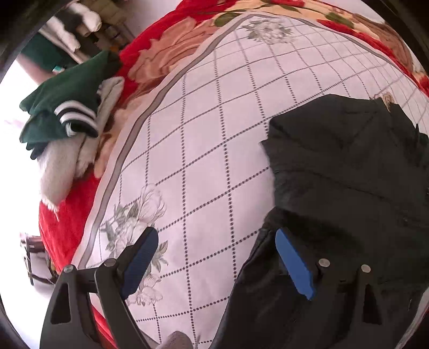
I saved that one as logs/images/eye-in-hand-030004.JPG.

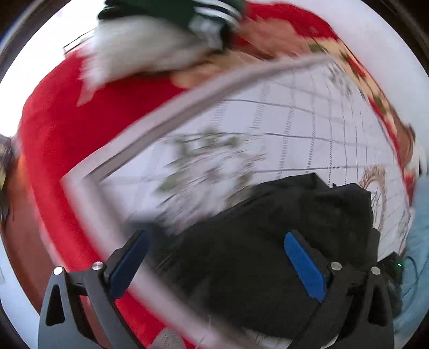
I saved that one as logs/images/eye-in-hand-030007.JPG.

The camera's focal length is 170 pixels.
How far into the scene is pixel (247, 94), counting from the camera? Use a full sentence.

The range from the camera to pixel (247, 94) is 21.2 centimeters.

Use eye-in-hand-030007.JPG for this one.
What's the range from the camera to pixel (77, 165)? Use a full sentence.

From where the picture was taken, pixel (77, 165) is about 15.7 centimeters away.

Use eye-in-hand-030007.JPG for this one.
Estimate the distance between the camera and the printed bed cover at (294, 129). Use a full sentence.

The z-distance from the camera to the printed bed cover at (294, 129) is 21.5 centimeters.

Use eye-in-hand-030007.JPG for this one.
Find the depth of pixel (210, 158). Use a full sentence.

The estimated depth of pixel (210, 158) from the camera is 18.6 centimeters.

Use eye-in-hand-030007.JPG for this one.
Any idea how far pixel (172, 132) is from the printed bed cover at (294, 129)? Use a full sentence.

Going straight from pixel (172, 132) to the printed bed cover at (294, 129) covers 17.3 centimeters.

